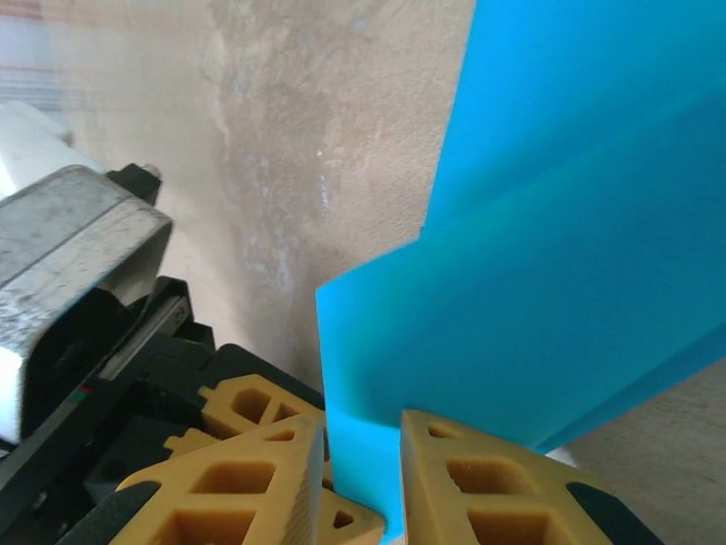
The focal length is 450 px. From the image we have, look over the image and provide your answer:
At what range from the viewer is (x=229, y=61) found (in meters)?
0.17

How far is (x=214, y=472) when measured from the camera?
0.232 ft

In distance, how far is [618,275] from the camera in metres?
0.06

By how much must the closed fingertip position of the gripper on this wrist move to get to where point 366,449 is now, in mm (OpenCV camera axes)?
(1, 10, 15)

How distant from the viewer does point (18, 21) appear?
1.723 feet

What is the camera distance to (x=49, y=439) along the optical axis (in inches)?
4.37

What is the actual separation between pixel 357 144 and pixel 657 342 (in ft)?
0.27

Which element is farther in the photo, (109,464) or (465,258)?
(109,464)

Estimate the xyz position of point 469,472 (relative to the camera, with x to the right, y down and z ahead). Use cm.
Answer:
(1.8, 3.3, 7.2)

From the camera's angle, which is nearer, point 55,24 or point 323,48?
point 323,48

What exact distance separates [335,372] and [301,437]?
0.096 feet

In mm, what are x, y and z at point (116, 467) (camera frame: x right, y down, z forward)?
(-62, 50, 113)

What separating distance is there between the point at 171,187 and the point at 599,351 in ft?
0.79

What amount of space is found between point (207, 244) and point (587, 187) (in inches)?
7.75

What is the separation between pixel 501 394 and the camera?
0.263 ft

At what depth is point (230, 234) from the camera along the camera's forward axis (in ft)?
0.65

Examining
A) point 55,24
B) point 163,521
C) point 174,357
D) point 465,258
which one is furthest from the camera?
point 55,24

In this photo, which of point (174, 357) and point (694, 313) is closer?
point (694, 313)

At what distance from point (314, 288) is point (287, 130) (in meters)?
0.05

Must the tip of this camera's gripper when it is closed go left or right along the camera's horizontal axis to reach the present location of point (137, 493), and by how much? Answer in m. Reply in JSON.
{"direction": "left", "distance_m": 0.031}

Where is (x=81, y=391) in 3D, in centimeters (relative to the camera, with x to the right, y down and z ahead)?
(-7.7, 3.4, 12.3)

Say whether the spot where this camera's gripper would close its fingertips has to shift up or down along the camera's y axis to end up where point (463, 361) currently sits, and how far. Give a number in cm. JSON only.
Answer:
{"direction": "up", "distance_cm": 1.7}

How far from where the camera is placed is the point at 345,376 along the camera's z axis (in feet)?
0.34

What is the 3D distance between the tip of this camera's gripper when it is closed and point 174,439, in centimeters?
5.8

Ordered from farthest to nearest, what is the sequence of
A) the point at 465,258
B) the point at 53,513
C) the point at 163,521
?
the point at 53,513 > the point at 465,258 > the point at 163,521

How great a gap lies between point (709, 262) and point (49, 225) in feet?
0.34

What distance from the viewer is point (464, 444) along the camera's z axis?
0.07 m
